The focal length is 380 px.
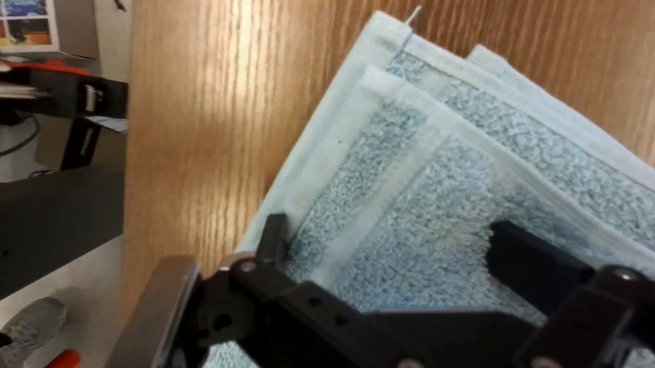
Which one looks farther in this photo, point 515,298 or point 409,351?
point 515,298

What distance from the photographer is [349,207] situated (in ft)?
0.513

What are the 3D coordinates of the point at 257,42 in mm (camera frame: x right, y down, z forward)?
(-29, -60, 157)

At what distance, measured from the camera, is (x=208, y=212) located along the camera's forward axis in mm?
172

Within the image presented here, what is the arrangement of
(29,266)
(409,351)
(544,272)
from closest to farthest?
(409,351)
(544,272)
(29,266)

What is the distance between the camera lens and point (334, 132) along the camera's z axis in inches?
6.12

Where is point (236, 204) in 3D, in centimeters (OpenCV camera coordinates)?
(-4.2, 0.9, 17.0)

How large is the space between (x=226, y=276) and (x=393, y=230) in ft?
0.234

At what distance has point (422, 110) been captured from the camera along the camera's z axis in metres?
0.147

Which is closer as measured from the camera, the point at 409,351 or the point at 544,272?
the point at 409,351

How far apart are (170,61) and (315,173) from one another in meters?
0.079

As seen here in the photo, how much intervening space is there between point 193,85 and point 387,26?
85 mm

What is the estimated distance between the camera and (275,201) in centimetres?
16.2

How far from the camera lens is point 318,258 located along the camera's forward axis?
161 mm

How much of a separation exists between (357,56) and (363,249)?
79mm

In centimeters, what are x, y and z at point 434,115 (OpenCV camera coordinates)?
(4.1, -2.7, 14.7)

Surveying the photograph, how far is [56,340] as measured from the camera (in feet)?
3.184

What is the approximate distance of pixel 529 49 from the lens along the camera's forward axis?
0.149m

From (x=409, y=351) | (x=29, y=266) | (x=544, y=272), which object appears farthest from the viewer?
(x=29, y=266)

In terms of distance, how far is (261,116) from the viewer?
162 mm

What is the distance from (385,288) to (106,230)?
38.0 cm

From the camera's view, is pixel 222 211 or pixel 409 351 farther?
pixel 222 211

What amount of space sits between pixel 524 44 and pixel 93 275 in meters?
1.057
